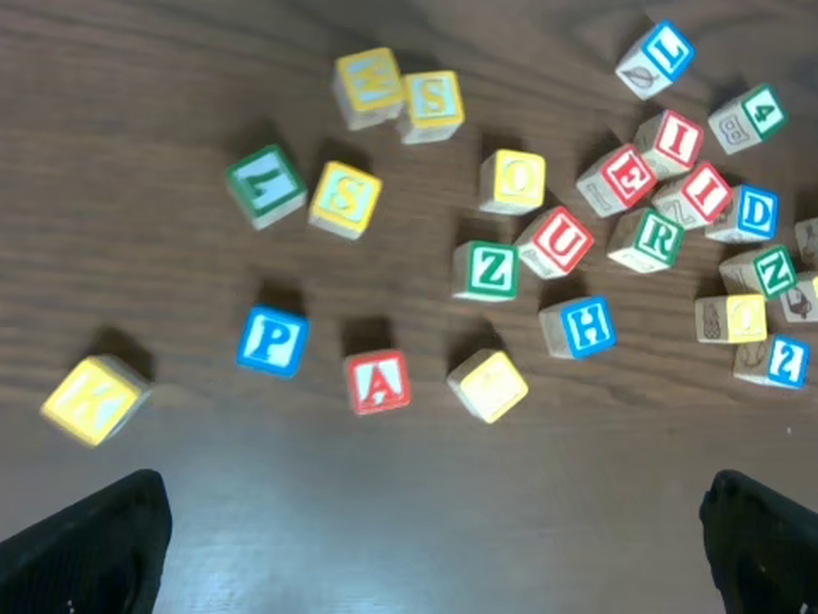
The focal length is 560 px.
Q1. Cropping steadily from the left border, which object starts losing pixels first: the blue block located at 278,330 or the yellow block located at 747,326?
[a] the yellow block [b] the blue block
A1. b

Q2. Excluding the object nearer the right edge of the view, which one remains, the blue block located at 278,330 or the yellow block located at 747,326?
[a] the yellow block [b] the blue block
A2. b

